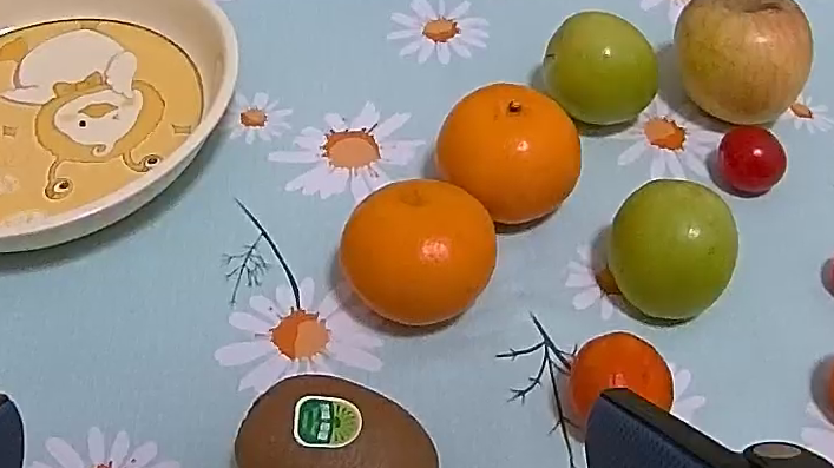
**Which half of the photo, right or left, would you crop off to keep the part of the cream oval dish near column 51, row 99?**
right

**Seen through the back of a slide of this image, which side holds the cream oval dish near column 51, row 99, left or right?**
right

